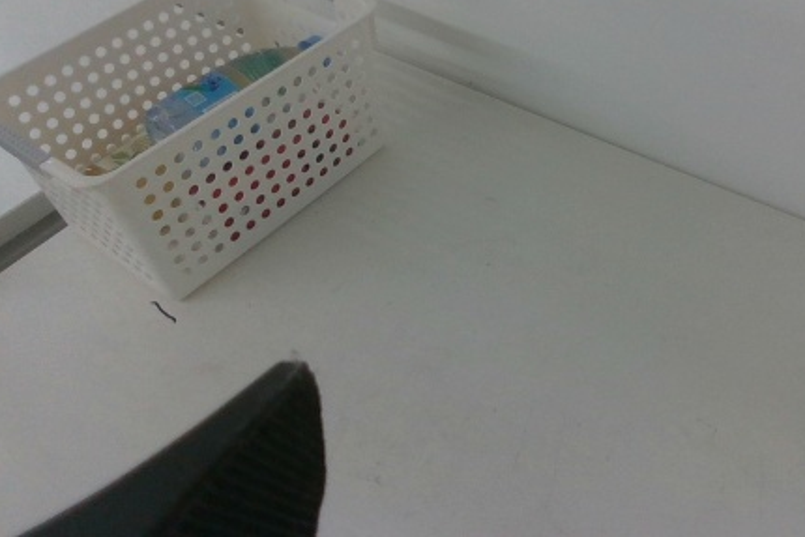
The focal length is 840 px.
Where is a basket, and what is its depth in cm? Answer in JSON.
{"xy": [175, 212], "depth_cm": 59.5}
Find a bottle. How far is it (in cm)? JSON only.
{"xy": [206, 88], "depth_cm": 65.8}
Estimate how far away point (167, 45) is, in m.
0.738
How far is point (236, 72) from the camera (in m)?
0.674
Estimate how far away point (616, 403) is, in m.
0.568
